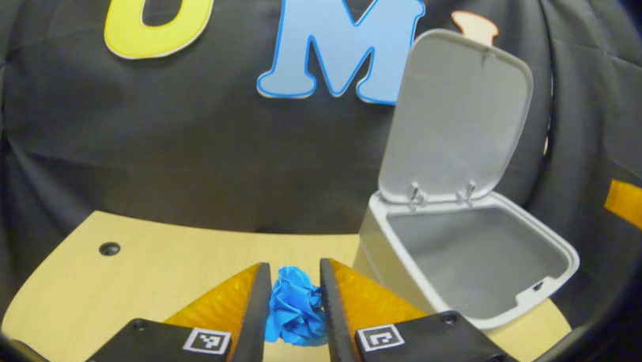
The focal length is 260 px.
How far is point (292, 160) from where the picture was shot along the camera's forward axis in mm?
503

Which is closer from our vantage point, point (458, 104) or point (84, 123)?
point (458, 104)

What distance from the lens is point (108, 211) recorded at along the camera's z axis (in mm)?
486

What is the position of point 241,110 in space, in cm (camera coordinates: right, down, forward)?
(-14.7, -14.7, 43.7)

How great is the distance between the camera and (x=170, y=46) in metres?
0.34

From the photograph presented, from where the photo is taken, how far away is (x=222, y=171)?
19.21 inches

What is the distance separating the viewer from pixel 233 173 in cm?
49.4

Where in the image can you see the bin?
(473, 257)

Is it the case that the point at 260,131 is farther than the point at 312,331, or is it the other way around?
the point at 260,131

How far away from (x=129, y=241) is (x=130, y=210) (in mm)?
93

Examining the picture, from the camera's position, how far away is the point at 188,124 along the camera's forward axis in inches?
16.86

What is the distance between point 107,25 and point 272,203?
0.59 m

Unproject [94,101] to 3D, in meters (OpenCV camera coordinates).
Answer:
(-0.484, -0.174, 0.354)

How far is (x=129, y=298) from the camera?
1.070ft

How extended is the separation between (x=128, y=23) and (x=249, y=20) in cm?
26.3

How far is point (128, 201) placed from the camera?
48.2 centimetres

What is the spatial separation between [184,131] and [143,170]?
152 millimetres

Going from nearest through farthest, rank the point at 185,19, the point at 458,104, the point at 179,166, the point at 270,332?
the point at 270,332 < the point at 458,104 < the point at 185,19 < the point at 179,166

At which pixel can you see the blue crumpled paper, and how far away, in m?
[295, 314], 0.109 m

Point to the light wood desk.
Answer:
[156, 257]

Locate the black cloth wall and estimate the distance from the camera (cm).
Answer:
[141,122], 40.4 cm
